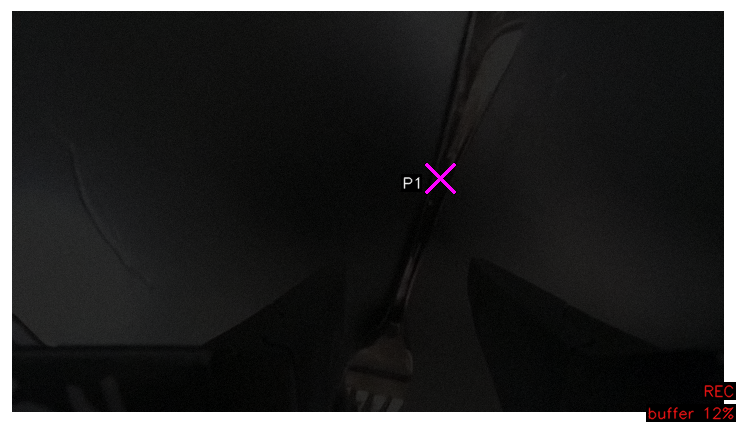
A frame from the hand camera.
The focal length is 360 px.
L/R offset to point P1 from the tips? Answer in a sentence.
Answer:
I'd say 1.1 cm to the right.
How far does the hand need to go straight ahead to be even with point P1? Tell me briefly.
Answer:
1.6 cm forward.
